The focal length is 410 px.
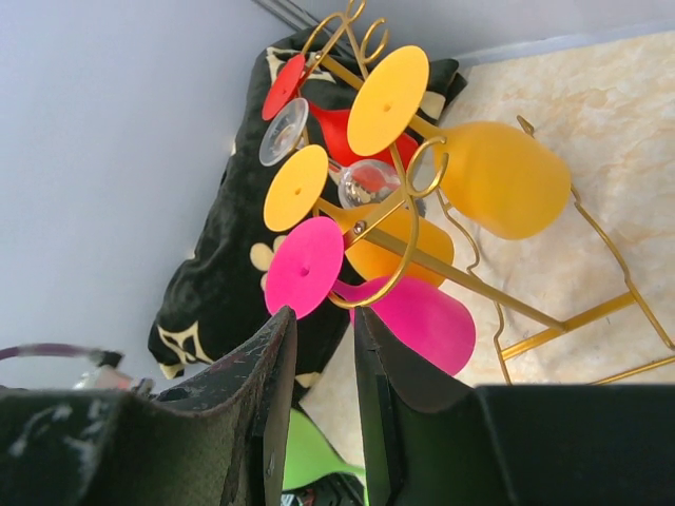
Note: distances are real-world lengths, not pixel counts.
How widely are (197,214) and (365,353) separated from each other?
784mm

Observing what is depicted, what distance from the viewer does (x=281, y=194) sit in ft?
1.12

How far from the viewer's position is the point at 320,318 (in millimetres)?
738

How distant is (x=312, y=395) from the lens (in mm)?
789

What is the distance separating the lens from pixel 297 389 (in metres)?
0.78

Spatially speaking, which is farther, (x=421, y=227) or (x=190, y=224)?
(x=190, y=224)

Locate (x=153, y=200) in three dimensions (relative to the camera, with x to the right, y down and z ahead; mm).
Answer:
(-348, -105, 778)

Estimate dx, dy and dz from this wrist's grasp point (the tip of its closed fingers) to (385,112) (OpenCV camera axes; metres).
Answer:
(0.035, -0.115, 0.123)

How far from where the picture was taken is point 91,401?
0.03 metres

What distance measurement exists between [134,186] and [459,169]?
650 millimetres

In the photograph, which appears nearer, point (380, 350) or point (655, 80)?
point (380, 350)

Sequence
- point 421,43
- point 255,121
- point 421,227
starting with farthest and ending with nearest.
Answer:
1. point 421,43
2. point 255,121
3. point 421,227

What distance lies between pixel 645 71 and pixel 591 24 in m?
0.11

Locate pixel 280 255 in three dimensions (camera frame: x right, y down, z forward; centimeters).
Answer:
(-4.2, -0.1, 30.3)

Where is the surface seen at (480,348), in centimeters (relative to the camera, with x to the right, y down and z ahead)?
(18.7, 12.0, 53.9)

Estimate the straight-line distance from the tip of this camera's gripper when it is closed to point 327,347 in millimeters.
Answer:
634

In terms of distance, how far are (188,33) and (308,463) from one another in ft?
2.39

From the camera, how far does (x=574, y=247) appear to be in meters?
0.48

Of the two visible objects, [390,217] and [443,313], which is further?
[390,217]

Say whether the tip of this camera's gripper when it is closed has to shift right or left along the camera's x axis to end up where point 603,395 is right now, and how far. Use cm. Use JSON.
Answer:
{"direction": "right", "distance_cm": 2.6}

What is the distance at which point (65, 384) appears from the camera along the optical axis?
0.79 meters

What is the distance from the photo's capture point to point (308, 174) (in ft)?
1.06

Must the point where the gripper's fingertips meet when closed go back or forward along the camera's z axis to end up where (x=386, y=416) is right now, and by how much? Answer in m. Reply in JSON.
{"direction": "back", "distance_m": 0.078}

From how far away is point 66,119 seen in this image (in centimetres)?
68.1

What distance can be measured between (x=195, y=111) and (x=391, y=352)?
0.79 metres

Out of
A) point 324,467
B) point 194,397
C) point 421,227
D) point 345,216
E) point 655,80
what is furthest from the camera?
point 655,80

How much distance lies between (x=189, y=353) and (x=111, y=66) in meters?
0.52
